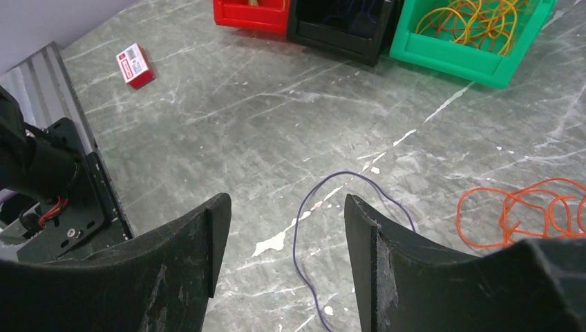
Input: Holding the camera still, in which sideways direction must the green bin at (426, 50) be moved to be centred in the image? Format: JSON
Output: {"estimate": "left"}
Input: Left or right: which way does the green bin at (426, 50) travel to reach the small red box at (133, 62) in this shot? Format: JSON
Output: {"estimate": "left"}
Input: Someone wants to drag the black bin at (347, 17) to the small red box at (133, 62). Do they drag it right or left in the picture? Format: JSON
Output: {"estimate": "left"}
